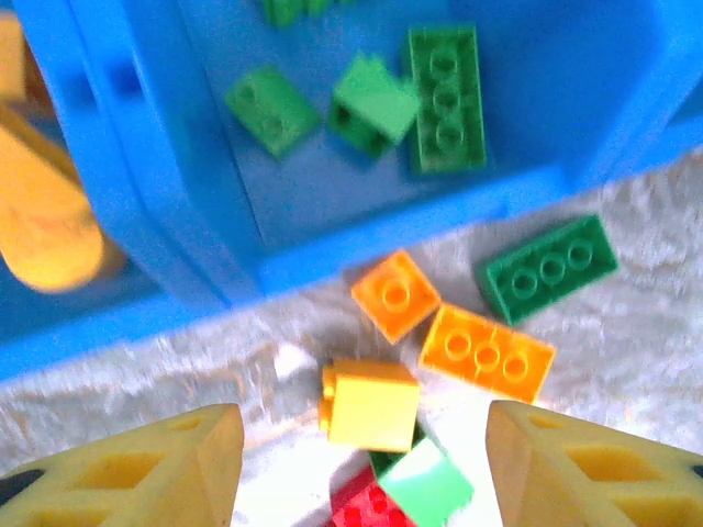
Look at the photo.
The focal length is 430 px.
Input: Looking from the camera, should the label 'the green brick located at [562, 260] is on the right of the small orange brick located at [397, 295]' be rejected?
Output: no
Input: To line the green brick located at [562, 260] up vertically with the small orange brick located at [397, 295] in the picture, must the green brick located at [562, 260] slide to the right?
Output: no
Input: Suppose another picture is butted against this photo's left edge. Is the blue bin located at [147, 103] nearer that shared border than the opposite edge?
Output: yes
